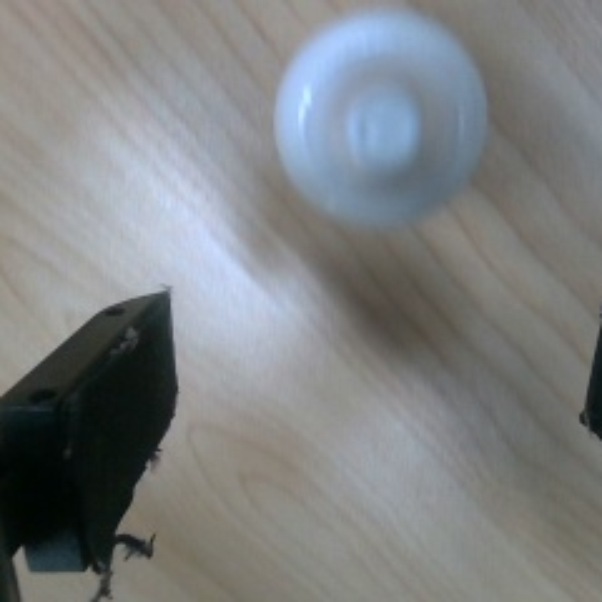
width of the blurred round cap in scene (centimetres) = 4.7
the blurred round cap camera depth (centimetres) = 12.3
